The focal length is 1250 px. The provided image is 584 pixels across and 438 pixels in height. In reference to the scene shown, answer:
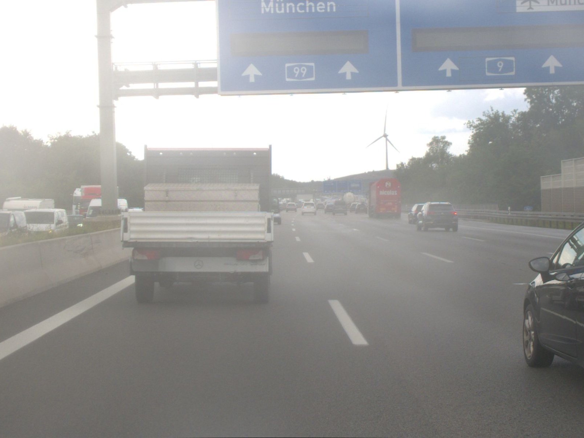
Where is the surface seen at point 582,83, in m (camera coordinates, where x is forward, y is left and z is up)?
(45.35, -10.52, 4.86)

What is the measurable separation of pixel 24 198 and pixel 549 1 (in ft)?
128

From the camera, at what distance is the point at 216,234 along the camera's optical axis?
15.5 m

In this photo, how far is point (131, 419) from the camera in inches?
347

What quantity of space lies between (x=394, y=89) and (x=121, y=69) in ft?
33.7

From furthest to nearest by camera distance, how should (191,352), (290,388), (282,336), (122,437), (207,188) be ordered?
(207,188) > (282,336) > (191,352) > (290,388) > (122,437)

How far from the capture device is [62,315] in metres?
16.8

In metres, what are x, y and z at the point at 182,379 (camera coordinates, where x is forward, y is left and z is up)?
(10.79, 0.95, -1.37)

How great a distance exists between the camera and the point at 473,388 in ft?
33.9

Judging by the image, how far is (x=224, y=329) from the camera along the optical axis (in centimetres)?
1517

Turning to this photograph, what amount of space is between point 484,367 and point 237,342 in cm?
312

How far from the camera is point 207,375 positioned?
35.8ft

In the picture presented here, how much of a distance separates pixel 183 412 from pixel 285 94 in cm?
3705

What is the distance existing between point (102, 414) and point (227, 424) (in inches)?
38.5

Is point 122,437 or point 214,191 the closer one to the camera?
point 122,437

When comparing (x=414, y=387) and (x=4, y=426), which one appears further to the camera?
(x=414, y=387)

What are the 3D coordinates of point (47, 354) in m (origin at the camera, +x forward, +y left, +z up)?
(12.64, 2.48, -1.36)

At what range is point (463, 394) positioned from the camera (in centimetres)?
1008

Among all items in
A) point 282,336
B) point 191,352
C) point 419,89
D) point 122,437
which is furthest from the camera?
point 419,89

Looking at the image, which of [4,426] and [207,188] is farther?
[207,188]

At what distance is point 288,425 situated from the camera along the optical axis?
8.70m

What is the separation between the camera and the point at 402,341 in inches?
550

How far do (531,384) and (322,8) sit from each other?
35778 mm
